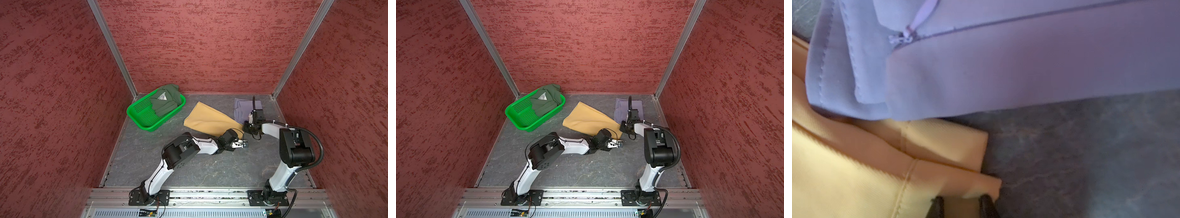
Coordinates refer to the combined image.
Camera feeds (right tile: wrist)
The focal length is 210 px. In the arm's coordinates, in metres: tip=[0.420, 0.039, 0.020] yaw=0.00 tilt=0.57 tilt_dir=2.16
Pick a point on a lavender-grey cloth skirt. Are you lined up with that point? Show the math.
Lavender-grey cloth skirt: pixel (1020, 4)
Spot straight below the gripper: (960, 212)
Gap right in the image ≈ 0.026 m
Gap up in the image ≈ 0.078 m
Image right, in the arm's axes = (cos(yaw), sin(yaw)) = (cos(0.00), sin(0.00)) = (1.000, 0.000)
Image up, in the arm's axes = (-sin(yaw), cos(yaw)) = (0.000, 1.000)
Move = gap right · image right + gap up · image up = 0.026 · (1.000, 0.000) + 0.078 · (0.000, 1.000) = (0.026, 0.078) m
New position = tip + move = (0.420, 0.039) + (0.026, 0.078) = (0.446, 0.117) m
Distance to move = √(0.026² + 0.078²) = 0.082 m
Lined up (within 0.02 m)? 0.082 ≥ 0.02, so no
